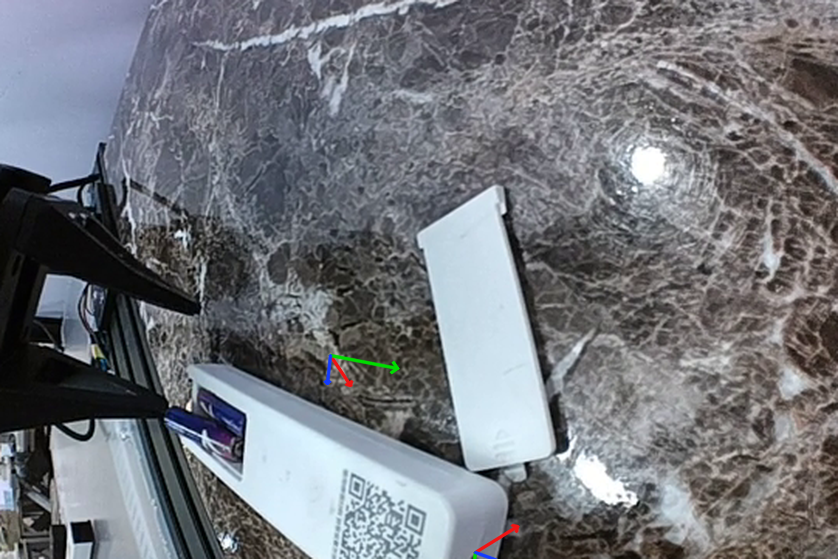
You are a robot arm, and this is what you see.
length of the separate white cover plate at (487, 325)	0.062 metres.
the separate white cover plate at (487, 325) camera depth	0.115 metres.
